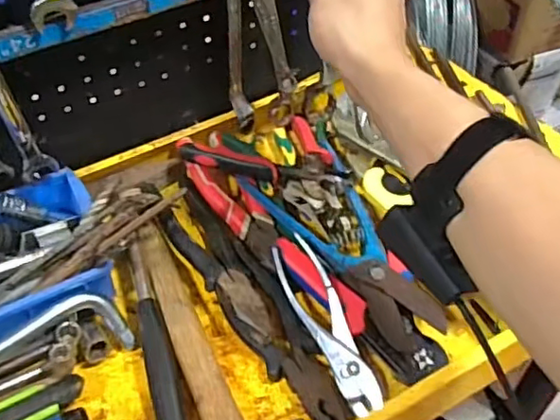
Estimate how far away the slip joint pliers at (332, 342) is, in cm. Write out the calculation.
Opposite edges: (277, 245), (363, 418)
Actual span parallel to the image plane ≈ 15.9 cm
Apparent span = √((363 − 277)² + (418 − 245)²) = 193 px
Focal length ≈ 590 px
Distance = focal length × actual span ÷ apparent span = 590 × 15.9 ÷ 193 = 48.6 cm
